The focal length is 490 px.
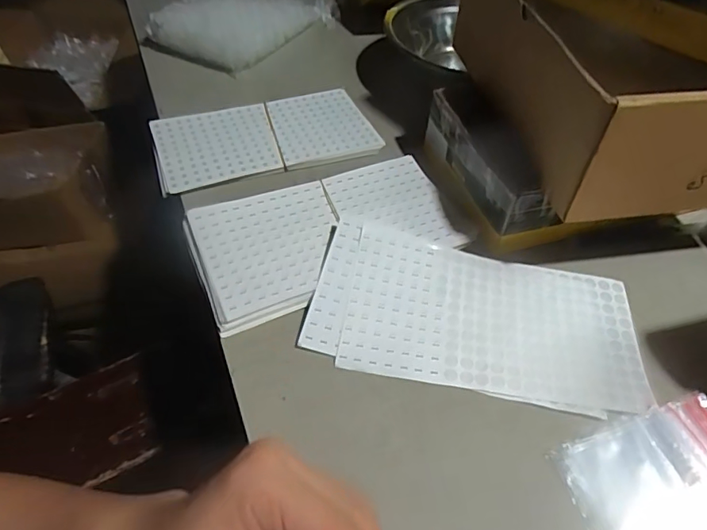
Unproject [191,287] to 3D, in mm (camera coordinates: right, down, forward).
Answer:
(-356, 50, 1088)

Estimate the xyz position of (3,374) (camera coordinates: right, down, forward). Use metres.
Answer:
(-0.474, 0.149, 0.670)

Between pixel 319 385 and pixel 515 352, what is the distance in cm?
15.4

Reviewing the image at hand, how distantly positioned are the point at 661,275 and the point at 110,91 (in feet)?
3.752

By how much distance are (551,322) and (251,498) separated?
0.949 ft

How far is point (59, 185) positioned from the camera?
970mm

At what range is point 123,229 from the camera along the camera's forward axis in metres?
1.023

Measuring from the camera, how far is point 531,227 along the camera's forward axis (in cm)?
45.0

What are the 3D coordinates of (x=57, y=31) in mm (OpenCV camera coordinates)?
(-828, -654, 1384)

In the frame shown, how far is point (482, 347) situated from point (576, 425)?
0.276ft

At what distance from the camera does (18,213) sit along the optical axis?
95.8 centimetres

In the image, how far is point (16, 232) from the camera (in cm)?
98.8

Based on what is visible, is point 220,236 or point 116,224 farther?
point 116,224

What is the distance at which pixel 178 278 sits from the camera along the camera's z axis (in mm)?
1072

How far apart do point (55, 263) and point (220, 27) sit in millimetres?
632

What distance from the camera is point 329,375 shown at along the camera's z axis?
1.212ft

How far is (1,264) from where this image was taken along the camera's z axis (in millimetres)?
999

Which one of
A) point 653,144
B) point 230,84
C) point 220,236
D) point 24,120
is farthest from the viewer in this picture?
point 24,120

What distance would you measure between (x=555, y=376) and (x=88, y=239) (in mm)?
947

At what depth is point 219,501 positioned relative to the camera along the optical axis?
212 mm

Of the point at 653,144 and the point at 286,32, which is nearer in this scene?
the point at 653,144

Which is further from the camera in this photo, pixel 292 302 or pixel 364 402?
pixel 292 302

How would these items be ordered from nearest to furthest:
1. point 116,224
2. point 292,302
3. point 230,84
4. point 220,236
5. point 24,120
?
point 292,302 < point 220,236 < point 230,84 < point 116,224 < point 24,120
